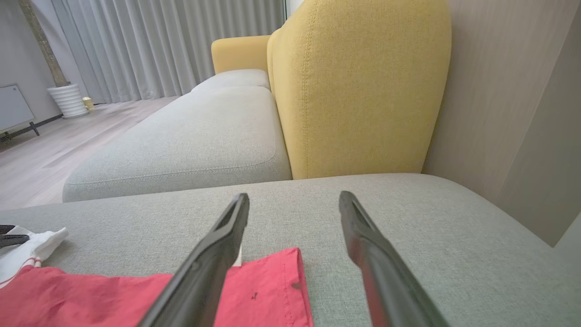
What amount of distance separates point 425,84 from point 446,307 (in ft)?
1.267

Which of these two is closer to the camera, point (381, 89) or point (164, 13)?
point (381, 89)

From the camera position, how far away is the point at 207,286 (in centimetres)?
6.6

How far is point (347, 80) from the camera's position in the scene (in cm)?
39.5

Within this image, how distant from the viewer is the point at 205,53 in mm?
3150

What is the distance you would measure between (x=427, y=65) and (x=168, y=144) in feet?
2.000

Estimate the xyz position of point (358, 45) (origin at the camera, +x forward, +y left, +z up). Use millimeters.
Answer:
(370, -114, 227)

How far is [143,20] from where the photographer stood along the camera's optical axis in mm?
2877

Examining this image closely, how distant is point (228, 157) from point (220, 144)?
0.204ft

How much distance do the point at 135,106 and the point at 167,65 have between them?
0.754m

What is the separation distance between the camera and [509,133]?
0.340 meters

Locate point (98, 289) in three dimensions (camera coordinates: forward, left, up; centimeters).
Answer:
(18.8, 16.7, -9.4)

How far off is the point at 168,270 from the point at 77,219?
0.208m

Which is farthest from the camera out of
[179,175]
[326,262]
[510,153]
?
[179,175]

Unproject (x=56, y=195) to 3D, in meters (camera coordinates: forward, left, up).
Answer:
(1.098, 1.198, -0.074)

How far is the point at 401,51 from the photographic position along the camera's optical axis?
0.378 m

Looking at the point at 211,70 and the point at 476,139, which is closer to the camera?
the point at 476,139

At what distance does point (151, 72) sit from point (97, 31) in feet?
2.617

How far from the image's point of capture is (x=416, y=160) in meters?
0.501

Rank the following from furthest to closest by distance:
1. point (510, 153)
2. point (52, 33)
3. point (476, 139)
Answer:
point (52, 33)
point (476, 139)
point (510, 153)

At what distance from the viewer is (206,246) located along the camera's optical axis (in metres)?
0.076

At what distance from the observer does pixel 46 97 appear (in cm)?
249.8

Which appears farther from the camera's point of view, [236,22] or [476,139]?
[236,22]
